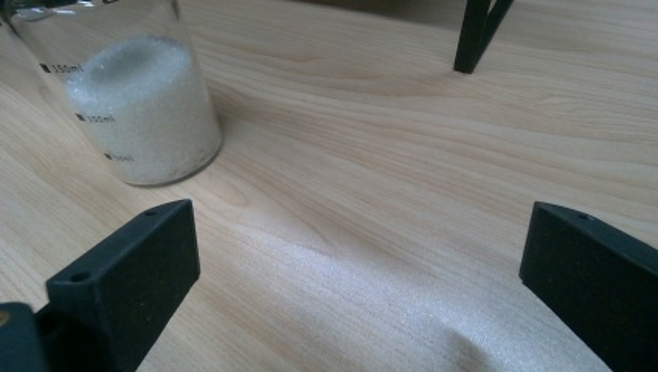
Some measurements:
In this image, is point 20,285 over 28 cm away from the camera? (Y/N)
N
